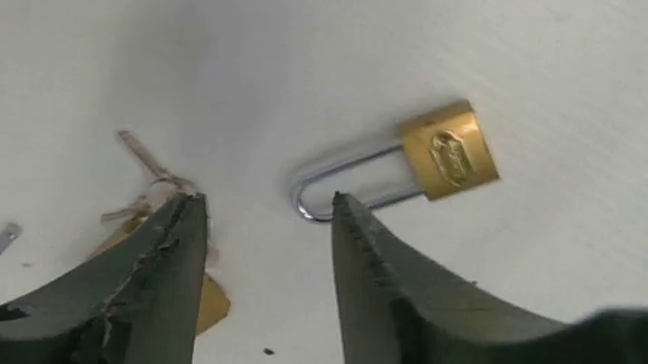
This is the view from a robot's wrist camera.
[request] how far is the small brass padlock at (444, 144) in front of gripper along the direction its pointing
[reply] ~4.2 centimeters
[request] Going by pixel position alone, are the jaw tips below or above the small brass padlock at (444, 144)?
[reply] below
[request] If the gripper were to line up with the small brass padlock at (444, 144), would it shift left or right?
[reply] right
